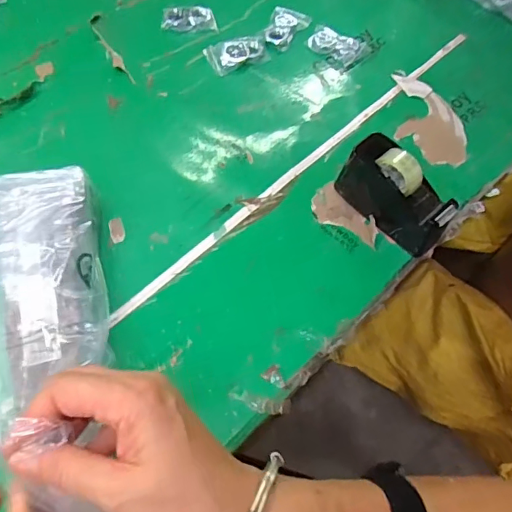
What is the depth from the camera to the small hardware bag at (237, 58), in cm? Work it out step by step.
Opposite edges: (209, 63), (263, 40)
True size parallel to the image plane: about 7.1 cm
Apparent size = sqrt((263 - 209)^2 + (63 - 40)^2) = 59 px
Focal length: about 500 px
Distance = focal length * true size / apparent size = 500 * 7.1 / 59 = 60.2 cm
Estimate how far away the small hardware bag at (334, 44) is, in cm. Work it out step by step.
Opposite edges: (308, 38), (363, 56)
True size parallel to the image plane: about 7.2 cm
Apparent size = sqrt((363 - 308)^2 + (56 - 38)^2) = 58 px
Distance = focal length * true size / apparent size = 500 * 7.2 / 58 = 62.1 cm
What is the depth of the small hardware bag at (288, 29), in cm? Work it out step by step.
Opposite edges: (295, 11), (276, 49)
True size parallel to the image plane: about 5.4 cm
Apparent size = sqrt((295 - 276)^2 + (49 - 11)^2) = 42 px
Distance = focal length * true size / apparent size = 500 * 5.4 / 42 = 64.3 cm
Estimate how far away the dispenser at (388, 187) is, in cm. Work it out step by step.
Opposite edges: (350, 154), (443, 232)
True size parallel to the image plane: about 11.7 cm
Apparent size = sqrt((443 - 350)^2 + (232 - 154)^2) = 121 px
Distance = focal length * true size / apparent size = 500 * 11.7 / 121 = 48.3 cm
